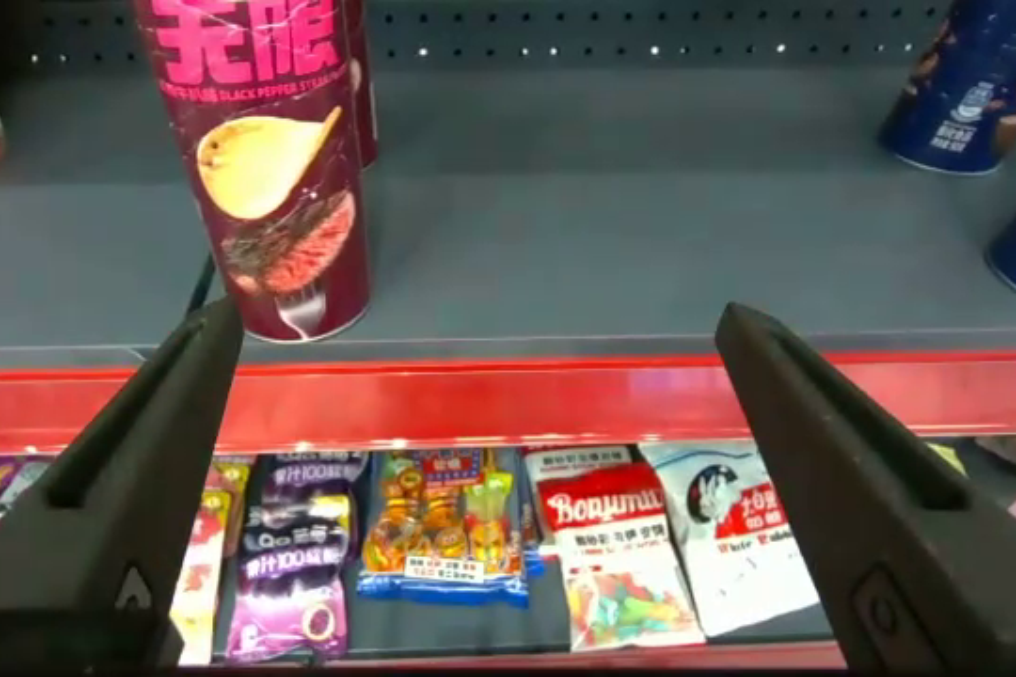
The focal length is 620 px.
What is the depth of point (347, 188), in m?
0.233
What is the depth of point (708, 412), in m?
0.269
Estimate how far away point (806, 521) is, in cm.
9.6
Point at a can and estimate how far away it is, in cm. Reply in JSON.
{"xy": [247, 57], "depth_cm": 18.7}
